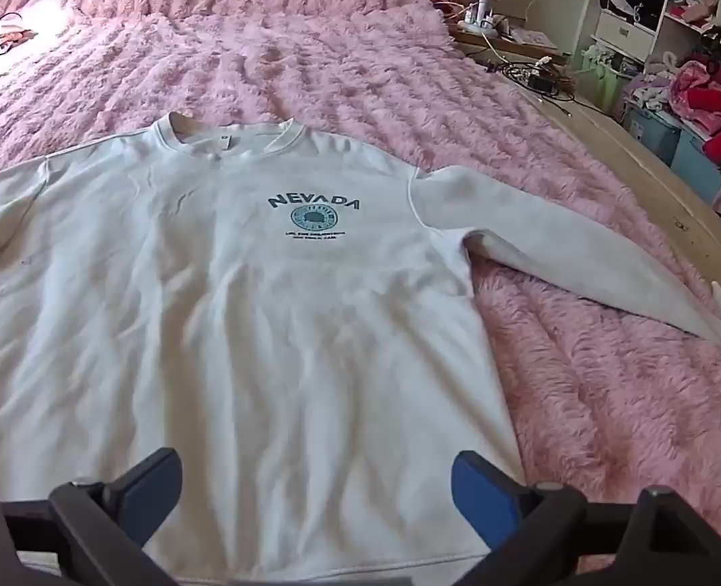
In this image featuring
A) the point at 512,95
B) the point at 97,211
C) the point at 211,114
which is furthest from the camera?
the point at 512,95

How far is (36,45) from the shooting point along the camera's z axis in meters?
1.109

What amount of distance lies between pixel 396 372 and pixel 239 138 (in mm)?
424

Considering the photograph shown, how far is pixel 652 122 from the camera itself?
1.959 meters

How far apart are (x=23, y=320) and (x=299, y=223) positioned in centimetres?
28.5

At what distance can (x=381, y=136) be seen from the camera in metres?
0.715

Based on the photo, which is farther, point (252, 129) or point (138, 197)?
point (252, 129)

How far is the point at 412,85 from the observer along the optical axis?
0.947 meters

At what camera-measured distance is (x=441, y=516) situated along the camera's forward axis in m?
0.296

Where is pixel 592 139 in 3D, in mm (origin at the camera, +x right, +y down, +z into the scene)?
(561, -374, 1088)

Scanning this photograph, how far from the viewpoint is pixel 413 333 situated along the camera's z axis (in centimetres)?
41.4

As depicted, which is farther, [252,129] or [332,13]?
[332,13]

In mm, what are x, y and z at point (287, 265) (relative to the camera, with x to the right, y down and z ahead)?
(-66, -26, 461)

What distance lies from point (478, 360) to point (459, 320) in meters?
0.046

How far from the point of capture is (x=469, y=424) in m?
0.343

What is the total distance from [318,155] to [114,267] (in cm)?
30.9

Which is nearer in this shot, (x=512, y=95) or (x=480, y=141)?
(x=480, y=141)

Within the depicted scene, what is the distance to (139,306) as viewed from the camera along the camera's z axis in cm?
39.4

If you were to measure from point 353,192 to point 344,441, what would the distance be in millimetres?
320

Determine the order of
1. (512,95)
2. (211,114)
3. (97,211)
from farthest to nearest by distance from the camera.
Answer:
(512,95) > (211,114) > (97,211)

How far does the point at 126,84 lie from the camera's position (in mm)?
838

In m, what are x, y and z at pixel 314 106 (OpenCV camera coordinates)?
(-0.071, -0.304, 0.781)
